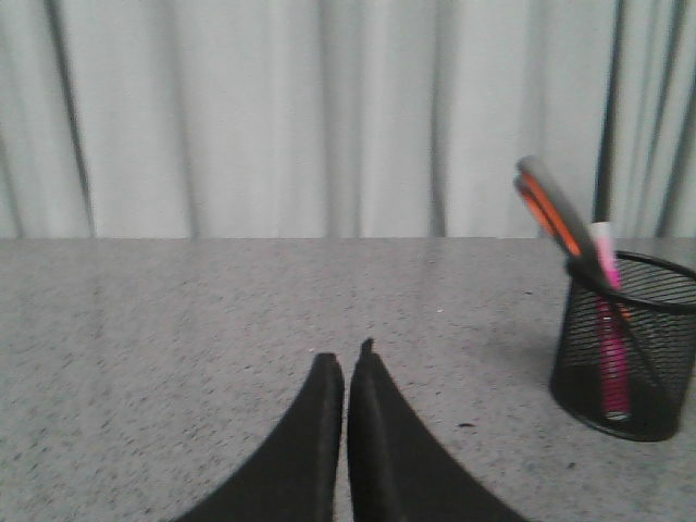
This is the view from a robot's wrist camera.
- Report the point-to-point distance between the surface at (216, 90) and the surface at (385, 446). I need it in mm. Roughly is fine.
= 553
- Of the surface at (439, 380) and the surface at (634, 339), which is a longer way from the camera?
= surface at (439, 380)
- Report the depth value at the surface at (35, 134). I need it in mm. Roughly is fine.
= 522
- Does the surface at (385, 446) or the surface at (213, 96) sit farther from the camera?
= surface at (213, 96)
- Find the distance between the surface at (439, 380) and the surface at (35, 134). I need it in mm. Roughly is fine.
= 441
